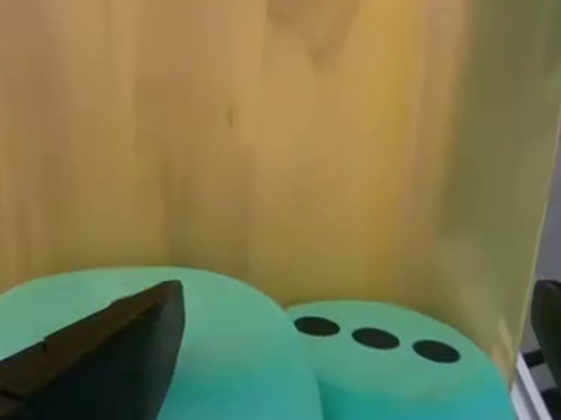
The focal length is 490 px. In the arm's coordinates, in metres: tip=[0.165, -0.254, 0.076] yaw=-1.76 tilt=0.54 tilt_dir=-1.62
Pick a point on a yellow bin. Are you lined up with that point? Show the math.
Yellow bin: at (250, 108)
Spot straight below the gripper: (224, 208)
Gap right in the picture: about 0.011 m
Gap up in the picture: about 0.037 m
Picture right, in the arm's axes = (cos(yaw), sin(yaw)) = (cos(-1.76), sin(-1.76)) = (-0.188, -0.982)
Picture up, in the arm's axes = (-sin(yaw), cos(yaw)) = (0.982, -0.188)
Move = gap right * picture right + gap up * picture up = 0.011 * (-0.188, -0.982) + 0.037 * (0.982, -0.188) = (0.034, -0.018) m
New position = tip + move = (0.165, -0.254) + (0.034, -0.018) = (0.199, -0.272) m
Length of the move = sqrt(0.034^2 + (-0.018)^2) = 0.038 m
Lined up (within 0.02 m)? 0.038 >= 0.02, so no
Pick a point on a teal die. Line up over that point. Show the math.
Teal die: at (419, 413)
Spot straight below the gripper: (224, 208)
Gap right in the picture: about 0.029 m
Gap up in the picture: about -0.048 m
Picture right, in the arm's axes = (cos(yaw), sin(yaw)) = (cos(-1.76), sin(-1.76)) = (-0.188, -0.982)
Picture up, in the arm's axes = (-sin(yaw), cos(yaw)) = (0.982, -0.188)
Move = gap right * picture right + gap up * picture up = 0.029 * (-0.188, -0.982) + (-0.048) * (0.982, -0.188) = (-0.053, -0.019) m
New position = tip + move = (0.165, -0.254) + (-0.053, -0.019) = (0.112, -0.273) m
Length of the move = sqrt((-0.053)^2 + (-0.019)^2) = 0.056 m
Lined up before moving (within 0.02 m)? 0.056 >= 0.02, so no
